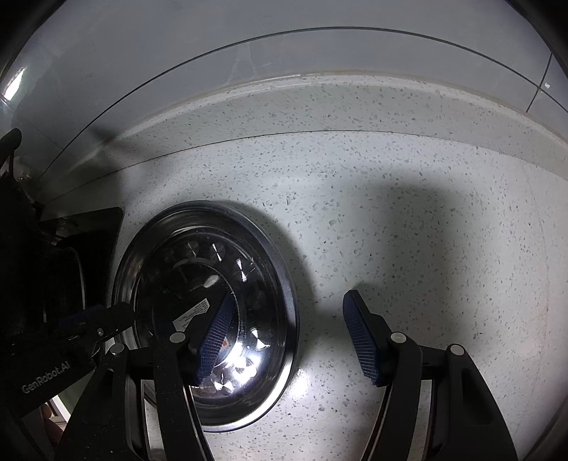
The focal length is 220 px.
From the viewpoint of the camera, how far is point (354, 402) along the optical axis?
0.319 ft

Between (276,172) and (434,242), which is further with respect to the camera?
(276,172)

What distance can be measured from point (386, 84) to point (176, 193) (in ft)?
0.62

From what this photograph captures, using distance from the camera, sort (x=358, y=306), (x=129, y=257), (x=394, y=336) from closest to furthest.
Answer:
(x=394, y=336), (x=358, y=306), (x=129, y=257)

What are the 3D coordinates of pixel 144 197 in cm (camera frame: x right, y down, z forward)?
(-14.6, -4.3, 19.0)

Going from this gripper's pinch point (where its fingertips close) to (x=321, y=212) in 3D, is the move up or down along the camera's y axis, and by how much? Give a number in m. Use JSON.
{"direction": "up", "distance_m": 0.053}

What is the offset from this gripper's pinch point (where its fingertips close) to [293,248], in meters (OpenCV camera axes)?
(0.004, -0.031, 0.006)

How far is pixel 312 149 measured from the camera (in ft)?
0.51

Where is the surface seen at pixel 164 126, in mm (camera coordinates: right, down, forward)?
(-112, -104, 160)

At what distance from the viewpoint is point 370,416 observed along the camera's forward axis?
0.09 m

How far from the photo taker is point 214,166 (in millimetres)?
176

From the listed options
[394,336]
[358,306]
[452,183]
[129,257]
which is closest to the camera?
[394,336]

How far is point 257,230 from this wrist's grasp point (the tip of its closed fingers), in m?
0.04

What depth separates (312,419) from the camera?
0.324 feet

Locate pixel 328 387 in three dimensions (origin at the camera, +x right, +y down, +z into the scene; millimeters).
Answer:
(26, 87, 104)

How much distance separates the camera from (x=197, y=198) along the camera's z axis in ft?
0.55

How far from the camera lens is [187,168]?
18.4 centimetres

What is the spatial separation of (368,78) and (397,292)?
0.14 m

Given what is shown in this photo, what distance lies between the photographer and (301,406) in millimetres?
103

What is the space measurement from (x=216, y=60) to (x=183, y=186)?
0.371ft

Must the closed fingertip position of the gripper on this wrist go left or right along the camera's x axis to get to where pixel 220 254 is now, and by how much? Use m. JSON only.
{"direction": "left", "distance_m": 0.045}

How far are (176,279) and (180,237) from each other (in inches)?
1.25

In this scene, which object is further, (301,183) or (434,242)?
(301,183)

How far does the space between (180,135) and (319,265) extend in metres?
0.17

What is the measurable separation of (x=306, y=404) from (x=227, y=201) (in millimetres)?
150

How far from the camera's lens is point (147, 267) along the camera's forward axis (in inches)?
6.10

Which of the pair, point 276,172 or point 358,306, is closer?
point 358,306
